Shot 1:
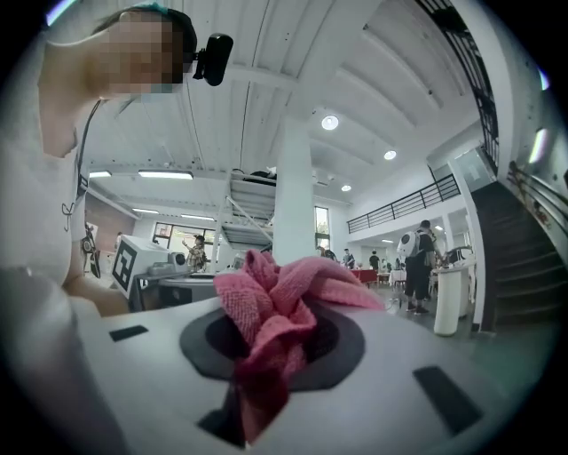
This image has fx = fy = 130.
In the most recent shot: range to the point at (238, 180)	44.7 inches
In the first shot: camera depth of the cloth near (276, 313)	3.3 inches
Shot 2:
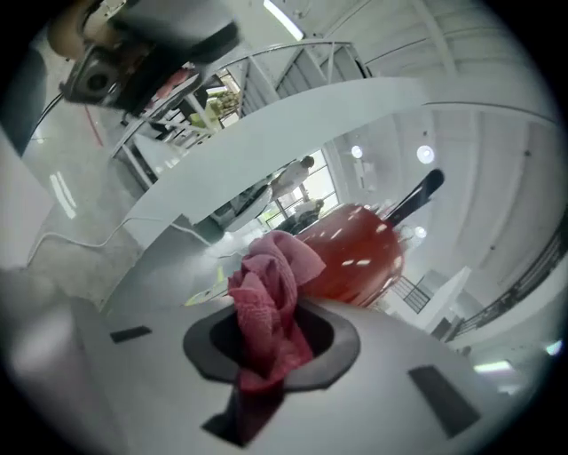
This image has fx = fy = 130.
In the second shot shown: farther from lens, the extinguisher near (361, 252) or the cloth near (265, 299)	the extinguisher
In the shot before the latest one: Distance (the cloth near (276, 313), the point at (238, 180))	47.8 inches
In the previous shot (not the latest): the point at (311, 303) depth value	3.3 inches
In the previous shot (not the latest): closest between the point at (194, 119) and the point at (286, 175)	the point at (286, 175)
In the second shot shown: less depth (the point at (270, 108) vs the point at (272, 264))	the point at (272, 264)
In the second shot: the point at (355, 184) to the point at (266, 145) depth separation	192.1 inches
